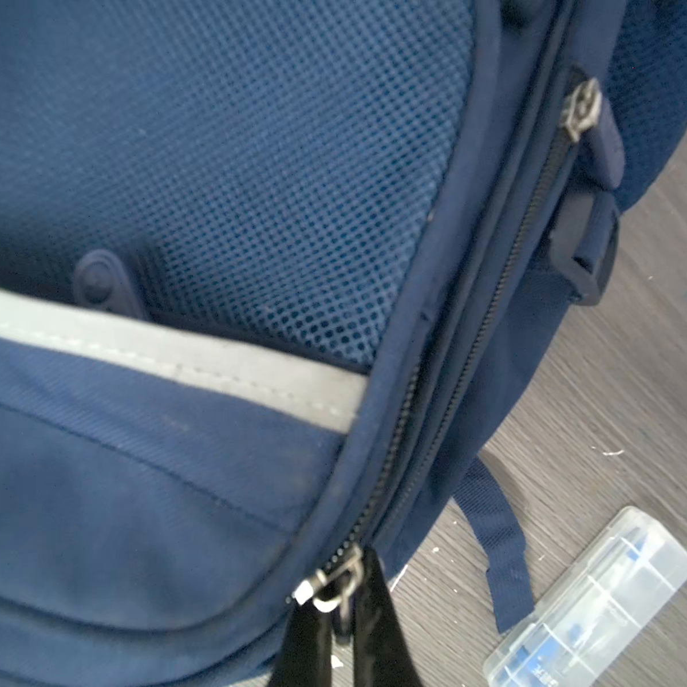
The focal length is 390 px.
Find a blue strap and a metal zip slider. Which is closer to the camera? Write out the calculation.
Blue strap: at (479, 497), depth ≈ 20.7 cm
Metal zip slider: at (586, 98), depth ≈ 8.5 cm
Comparison: 8.5 < 20.7
Closer: metal zip slider
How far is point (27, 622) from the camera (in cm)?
8.2
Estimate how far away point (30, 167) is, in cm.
8.6
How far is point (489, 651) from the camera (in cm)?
22.0
